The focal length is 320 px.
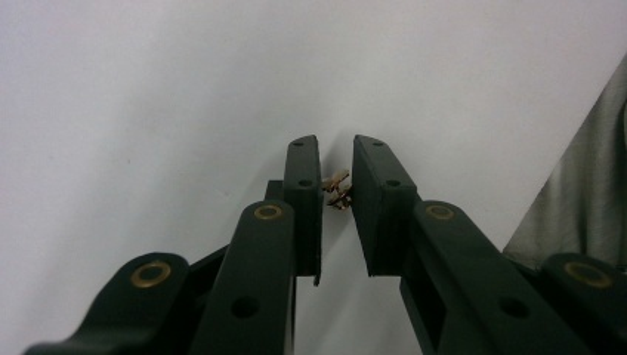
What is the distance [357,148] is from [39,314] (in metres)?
0.136

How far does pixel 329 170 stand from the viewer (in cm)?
10.7

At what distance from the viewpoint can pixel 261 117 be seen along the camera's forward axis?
11.8 cm

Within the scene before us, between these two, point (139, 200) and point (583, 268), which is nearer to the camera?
point (583, 268)

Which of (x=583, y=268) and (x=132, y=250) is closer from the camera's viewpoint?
(x=583, y=268)

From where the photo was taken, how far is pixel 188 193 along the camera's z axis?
119 mm

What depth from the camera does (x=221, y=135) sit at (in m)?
0.118

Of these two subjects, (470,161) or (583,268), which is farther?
(470,161)

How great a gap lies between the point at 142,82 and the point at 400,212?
0.104 metres

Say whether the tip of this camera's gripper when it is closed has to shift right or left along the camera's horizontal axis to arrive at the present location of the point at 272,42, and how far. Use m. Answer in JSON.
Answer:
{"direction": "left", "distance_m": 0.020}

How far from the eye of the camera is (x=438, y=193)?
11.5 centimetres

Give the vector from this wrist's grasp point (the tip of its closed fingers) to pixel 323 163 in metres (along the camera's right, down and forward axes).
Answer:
(-0.001, 0.000, 0.003)

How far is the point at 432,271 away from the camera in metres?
0.065

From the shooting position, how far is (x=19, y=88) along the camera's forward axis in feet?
0.398

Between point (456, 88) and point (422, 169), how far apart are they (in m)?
0.032

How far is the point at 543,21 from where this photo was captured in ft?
0.371

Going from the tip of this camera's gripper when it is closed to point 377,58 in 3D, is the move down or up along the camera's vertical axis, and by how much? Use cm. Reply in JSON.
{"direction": "up", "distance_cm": 3.8}

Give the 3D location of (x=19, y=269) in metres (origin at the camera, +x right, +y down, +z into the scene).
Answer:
(-0.113, 0.035, 0.122)

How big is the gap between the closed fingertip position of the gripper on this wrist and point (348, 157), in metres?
0.009

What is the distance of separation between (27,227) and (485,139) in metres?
0.175

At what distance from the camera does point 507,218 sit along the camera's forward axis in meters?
0.115

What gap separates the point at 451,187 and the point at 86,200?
13.6cm

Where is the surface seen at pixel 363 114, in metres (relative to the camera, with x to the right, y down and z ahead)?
(0.018, -0.023, 0.116)

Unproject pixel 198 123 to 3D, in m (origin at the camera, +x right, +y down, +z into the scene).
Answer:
(-0.042, -0.020, 0.119)

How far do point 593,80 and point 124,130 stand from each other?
17.1 centimetres
